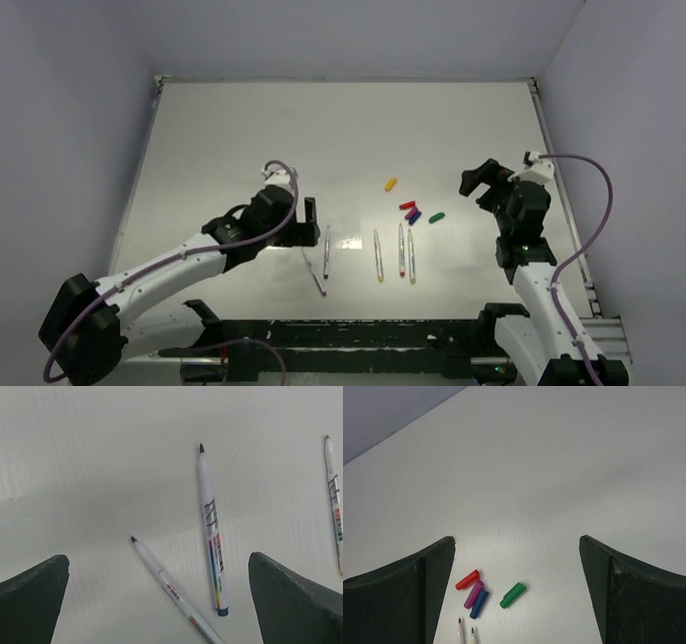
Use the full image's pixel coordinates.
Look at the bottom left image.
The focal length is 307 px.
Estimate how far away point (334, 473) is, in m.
0.26
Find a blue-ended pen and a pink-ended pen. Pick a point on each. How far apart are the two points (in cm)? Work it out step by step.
Blue-ended pen: pixel (210, 533), depth: about 23.0 cm
Pink-ended pen: pixel (178, 597), depth: about 23.4 cm
Gap in the image plane: about 5.5 cm
Depth gap = 23.4 - 23.0 = 0.4 cm
Distance = sqrt(gap in the image plane^2 + depth gap^2) = sqrt(5.5^2 + 0.4^2) = 5.5 cm
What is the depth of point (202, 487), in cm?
22.8
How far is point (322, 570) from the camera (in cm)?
27.3
